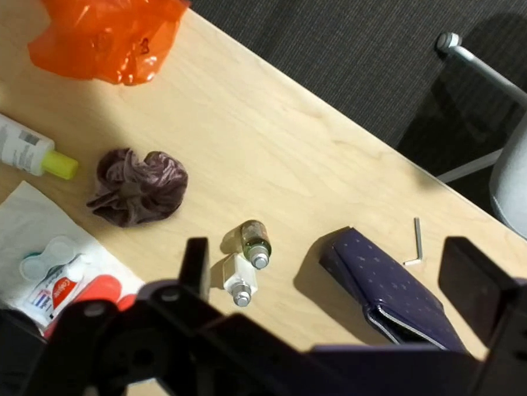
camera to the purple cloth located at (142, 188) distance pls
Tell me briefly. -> The purple cloth located at (142, 188) has a depth from the camera of 419 mm.
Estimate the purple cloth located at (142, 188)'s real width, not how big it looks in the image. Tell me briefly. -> Measured across, the purple cloth located at (142, 188) comes to 88 mm.
